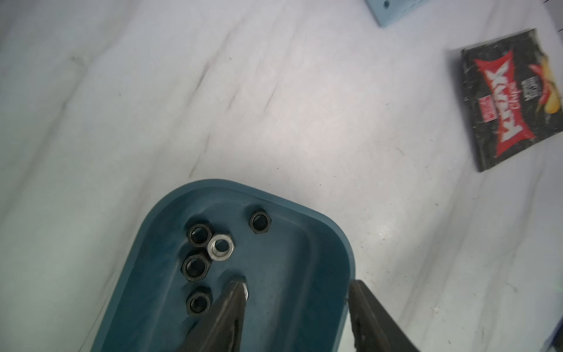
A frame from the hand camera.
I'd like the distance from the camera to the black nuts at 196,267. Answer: 7.2 inches
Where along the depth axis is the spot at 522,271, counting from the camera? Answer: 11.2 inches
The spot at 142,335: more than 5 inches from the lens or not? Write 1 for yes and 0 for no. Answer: 1
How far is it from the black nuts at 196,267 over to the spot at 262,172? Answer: 4.1 inches
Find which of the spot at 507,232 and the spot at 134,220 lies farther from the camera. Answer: the spot at 507,232
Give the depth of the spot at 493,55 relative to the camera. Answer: 10.3 inches
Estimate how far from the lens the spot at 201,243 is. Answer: 7.1 inches
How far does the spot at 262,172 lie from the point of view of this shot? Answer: 8.1 inches
